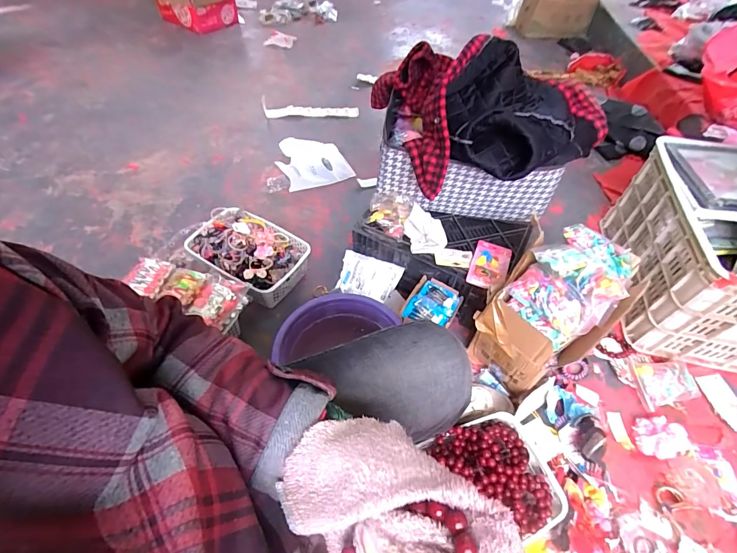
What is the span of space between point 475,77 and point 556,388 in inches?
27.01

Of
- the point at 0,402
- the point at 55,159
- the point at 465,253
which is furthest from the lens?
the point at 55,159

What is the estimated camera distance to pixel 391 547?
24.6cm

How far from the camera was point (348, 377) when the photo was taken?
1.274ft

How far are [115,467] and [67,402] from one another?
0.039 meters

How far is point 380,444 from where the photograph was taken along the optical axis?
27.4 centimetres

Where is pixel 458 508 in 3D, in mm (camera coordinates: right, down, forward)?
(62, 161, 256)

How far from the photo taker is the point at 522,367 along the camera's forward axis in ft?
2.385

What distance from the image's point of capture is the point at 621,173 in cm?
141.4

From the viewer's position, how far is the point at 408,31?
81.07 inches

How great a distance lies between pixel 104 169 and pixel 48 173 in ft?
0.588

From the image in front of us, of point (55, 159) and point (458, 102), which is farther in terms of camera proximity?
point (55, 159)

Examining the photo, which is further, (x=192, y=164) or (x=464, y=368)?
(x=192, y=164)

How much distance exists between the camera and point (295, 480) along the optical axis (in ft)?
0.918

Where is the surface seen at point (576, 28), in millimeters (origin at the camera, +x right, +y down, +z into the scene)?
(1117, -1330, 1981)

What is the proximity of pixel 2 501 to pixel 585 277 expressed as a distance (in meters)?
0.729

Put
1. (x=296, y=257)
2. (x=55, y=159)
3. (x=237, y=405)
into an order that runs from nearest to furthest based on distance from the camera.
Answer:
(x=237, y=405), (x=296, y=257), (x=55, y=159)

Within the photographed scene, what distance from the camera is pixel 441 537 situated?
0.249 metres

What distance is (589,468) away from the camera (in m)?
0.753

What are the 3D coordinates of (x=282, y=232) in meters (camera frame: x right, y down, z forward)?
(-0.237, -0.120, 1.021)

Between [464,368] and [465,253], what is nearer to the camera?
[464,368]

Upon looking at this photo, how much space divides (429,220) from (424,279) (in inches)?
5.69

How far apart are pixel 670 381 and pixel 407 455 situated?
0.884m
